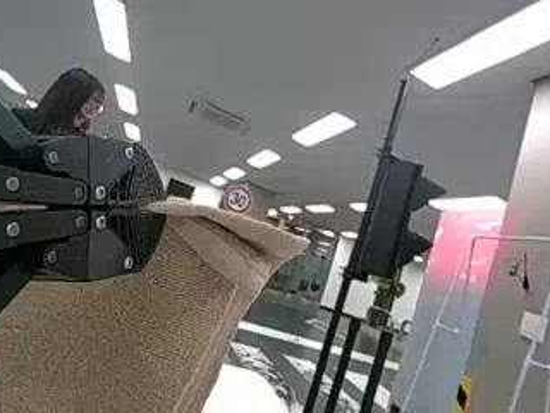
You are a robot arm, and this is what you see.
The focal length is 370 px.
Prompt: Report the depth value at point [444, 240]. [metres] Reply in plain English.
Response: The scene depth at point [444, 240] is 2.65 m.

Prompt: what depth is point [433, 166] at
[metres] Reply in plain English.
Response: Seen from the camera, point [433, 166] lies at a depth of 4.71 m.

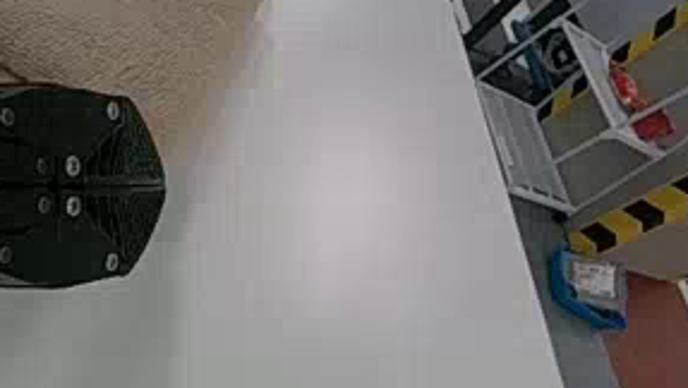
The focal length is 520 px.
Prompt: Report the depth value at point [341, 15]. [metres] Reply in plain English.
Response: The scene depth at point [341, 15] is 0.41 m.

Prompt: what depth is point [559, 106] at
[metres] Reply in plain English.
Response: Seen from the camera, point [559, 106] lies at a depth of 2.28 m.

